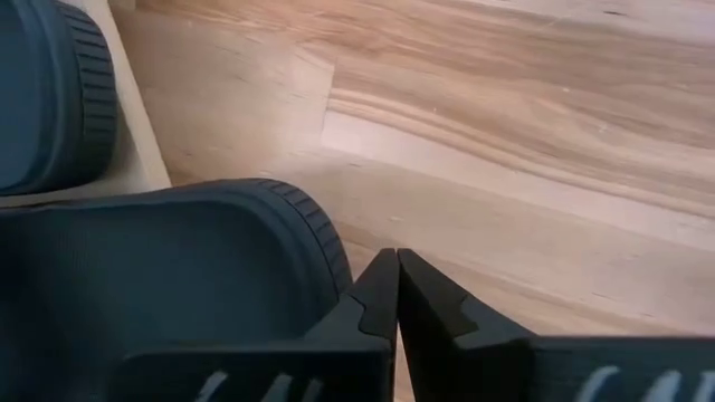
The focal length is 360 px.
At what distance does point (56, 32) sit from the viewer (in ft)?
0.39

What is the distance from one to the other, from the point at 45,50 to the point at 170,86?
0.08m

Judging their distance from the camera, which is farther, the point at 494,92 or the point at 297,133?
the point at 297,133

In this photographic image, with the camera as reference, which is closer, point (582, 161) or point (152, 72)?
point (582, 161)

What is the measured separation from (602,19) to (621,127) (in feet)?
0.15

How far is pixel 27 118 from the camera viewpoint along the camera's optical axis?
12.4 cm

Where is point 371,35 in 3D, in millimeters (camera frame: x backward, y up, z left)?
(-169, 78, -4)

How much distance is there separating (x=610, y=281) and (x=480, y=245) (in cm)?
6.0

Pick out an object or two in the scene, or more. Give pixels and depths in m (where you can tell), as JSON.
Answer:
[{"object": "shelf", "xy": [141, 141], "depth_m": 0.155}, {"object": "black slide", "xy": [168, 257]}]

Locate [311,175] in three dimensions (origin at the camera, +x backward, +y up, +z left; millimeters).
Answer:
(-186, 14, 27)

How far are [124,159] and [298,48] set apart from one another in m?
0.09

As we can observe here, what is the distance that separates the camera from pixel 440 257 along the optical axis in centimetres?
17.8

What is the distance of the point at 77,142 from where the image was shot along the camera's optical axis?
5.00 inches

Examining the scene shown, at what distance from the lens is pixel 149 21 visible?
194mm

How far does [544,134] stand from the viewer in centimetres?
16.0

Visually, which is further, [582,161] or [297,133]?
[297,133]

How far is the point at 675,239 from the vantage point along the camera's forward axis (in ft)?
0.51

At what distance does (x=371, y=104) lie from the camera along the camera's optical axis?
0.569 ft
